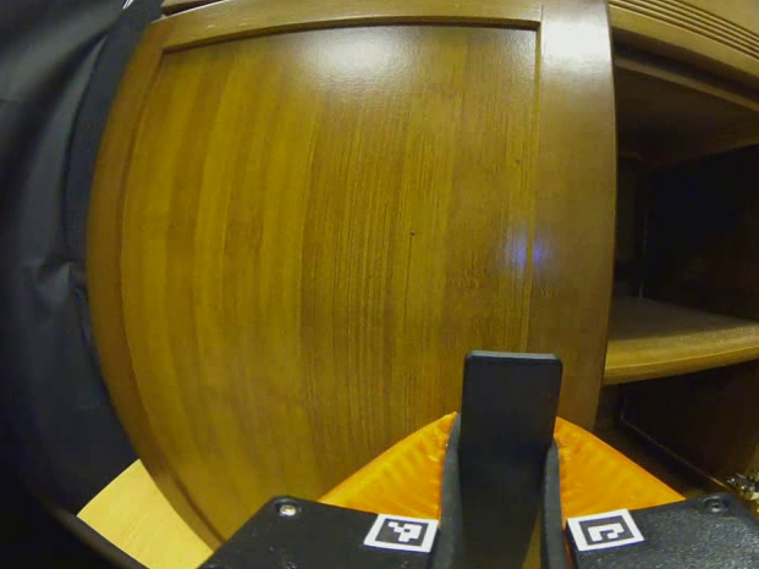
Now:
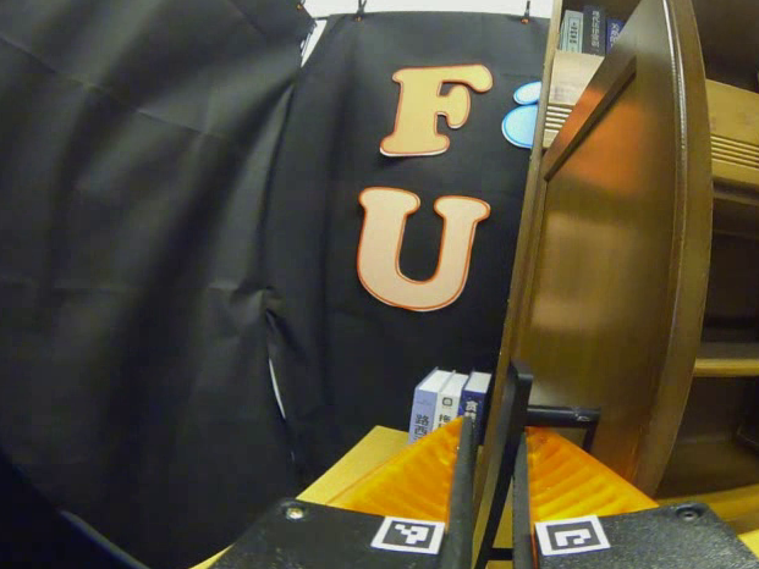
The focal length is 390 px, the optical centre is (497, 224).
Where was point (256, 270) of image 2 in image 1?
[60, 241]
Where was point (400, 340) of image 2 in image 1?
hidden
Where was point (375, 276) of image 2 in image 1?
hidden
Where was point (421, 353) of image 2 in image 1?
hidden
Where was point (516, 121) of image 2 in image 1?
hidden
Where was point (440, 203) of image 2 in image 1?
hidden
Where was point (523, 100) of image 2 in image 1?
hidden
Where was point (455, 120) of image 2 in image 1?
hidden
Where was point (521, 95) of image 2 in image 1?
hidden
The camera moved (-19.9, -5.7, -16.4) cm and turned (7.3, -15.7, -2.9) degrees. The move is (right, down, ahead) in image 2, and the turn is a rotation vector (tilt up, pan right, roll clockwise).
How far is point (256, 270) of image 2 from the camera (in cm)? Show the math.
Same point in image 1: (60, 241)
Lens distortion: too large to triangulate
Depth ≈ 78.2 cm
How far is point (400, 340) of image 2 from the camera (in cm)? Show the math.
Same point in image 1: hidden, so can't triangulate
Depth ≈ 83.2 cm
